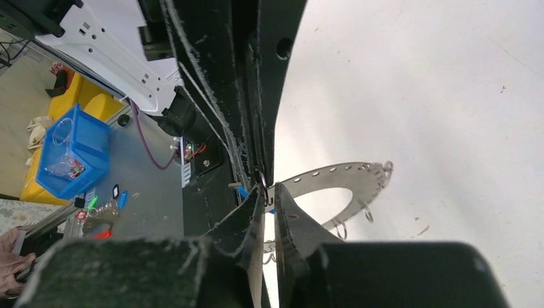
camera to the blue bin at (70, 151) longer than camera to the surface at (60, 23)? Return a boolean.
true
